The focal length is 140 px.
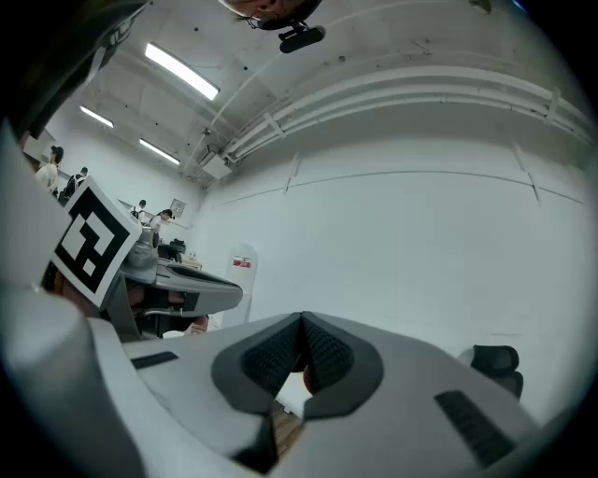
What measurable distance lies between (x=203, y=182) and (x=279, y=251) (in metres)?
4.753

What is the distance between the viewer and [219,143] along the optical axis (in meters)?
2.568

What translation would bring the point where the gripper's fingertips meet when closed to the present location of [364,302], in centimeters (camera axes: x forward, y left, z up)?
(73.0, -43.3, -35.6)

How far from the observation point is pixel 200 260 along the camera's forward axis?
2.767 m

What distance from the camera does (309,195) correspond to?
1.539 metres

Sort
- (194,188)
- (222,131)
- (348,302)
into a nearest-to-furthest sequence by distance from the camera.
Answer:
1. (348,302)
2. (222,131)
3. (194,188)

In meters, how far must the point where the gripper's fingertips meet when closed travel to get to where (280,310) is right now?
1.232

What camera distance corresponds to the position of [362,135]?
1.435 metres

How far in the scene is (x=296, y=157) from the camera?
2.057 m

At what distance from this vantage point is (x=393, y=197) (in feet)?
3.195

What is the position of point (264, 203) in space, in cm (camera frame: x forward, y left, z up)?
(204.1, 52.8, 56.9)

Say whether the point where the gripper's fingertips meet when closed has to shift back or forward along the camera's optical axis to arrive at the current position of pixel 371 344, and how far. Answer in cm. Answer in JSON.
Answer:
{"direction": "back", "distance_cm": 5.0}

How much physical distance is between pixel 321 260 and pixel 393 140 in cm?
147.0

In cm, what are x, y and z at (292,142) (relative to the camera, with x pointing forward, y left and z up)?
(243.1, 14.0, 193.6)

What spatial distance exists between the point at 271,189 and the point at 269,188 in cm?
9.9

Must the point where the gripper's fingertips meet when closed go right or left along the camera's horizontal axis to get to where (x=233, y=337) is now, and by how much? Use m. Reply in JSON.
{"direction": "left", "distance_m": 0.030}

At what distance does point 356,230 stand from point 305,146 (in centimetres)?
184.5

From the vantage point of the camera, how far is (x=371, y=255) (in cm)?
93.1

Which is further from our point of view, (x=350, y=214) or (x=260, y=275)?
(x=260, y=275)

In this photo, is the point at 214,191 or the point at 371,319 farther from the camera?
the point at 214,191

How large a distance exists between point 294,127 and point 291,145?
0.475 metres

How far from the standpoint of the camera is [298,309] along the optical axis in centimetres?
109.1

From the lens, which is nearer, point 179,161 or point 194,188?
point 179,161

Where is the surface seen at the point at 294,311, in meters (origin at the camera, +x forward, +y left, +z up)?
(1.104, 0.044, -0.588)

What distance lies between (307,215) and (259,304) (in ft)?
3.470

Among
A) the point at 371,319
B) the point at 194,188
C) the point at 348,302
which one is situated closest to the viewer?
the point at 371,319

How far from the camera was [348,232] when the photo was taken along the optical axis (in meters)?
1.104
